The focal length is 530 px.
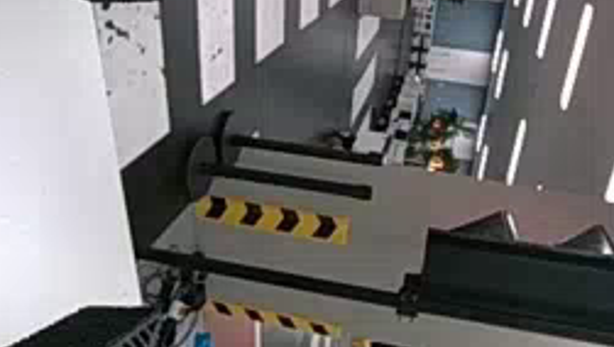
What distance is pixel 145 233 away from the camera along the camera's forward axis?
7.761 feet

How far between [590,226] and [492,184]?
0.590 m

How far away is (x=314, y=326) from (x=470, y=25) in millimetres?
13457

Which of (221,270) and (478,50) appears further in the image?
(478,50)

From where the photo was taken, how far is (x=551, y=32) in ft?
24.810

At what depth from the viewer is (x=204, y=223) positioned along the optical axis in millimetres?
2854

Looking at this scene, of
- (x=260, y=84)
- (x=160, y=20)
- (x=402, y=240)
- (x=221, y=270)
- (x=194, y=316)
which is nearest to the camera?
(x=221, y=270)

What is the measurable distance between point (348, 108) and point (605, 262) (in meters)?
5.399

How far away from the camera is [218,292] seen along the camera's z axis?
300.0cm

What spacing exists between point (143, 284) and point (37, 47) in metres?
2.004

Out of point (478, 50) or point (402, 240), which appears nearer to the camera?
point (402, 240)

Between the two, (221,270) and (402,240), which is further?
(402,240)

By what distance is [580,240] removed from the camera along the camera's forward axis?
5.991 feet

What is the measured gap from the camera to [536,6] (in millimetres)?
9141

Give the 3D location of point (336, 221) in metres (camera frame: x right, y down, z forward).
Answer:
(0.153, 0.234, 2.637)

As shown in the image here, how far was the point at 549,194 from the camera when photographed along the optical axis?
2969 millimetres

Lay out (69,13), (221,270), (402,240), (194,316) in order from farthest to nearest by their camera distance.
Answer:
(194,316)
(402,240)
(221,270)
(69,13)

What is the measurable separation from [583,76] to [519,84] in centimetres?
409.9

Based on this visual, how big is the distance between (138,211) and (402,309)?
3.854ft

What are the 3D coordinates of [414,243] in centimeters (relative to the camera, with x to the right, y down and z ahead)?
(53.0, 34.0, 256.3)

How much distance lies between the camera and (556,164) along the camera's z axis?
6.154m

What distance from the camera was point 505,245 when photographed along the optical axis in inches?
67.86

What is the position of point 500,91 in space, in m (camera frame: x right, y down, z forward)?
(4.548, -1.927, 11.999)
